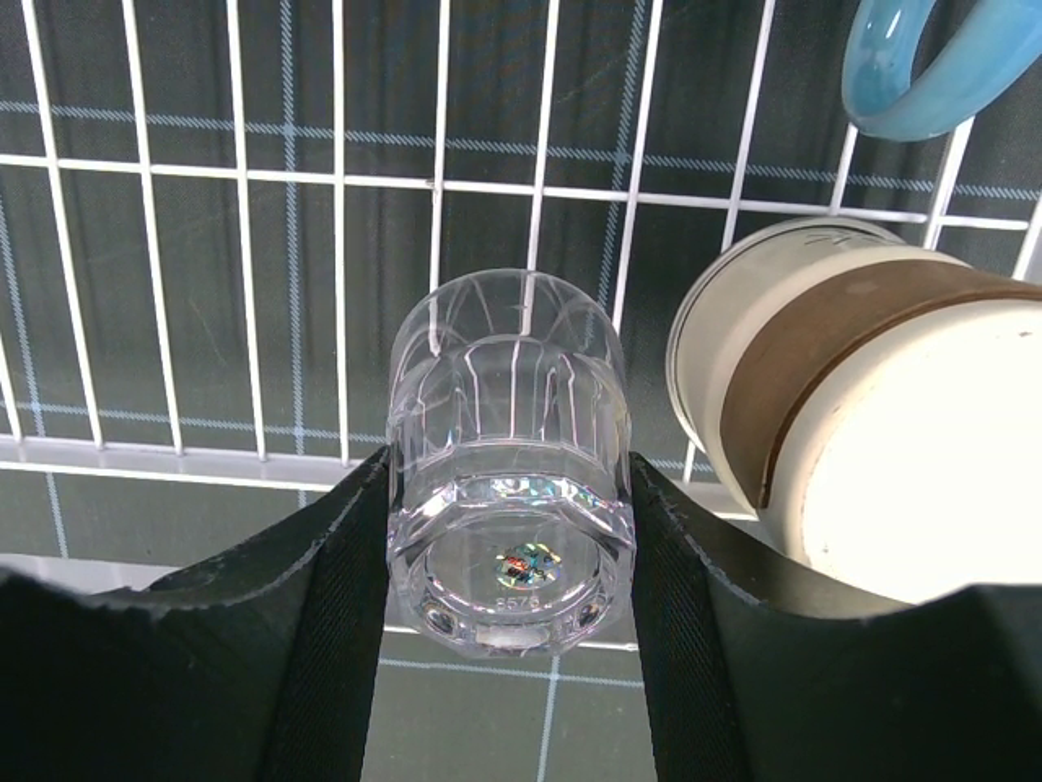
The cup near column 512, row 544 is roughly 2 in across.
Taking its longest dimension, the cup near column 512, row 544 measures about 3 in.
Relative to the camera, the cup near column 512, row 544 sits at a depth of 5 in.
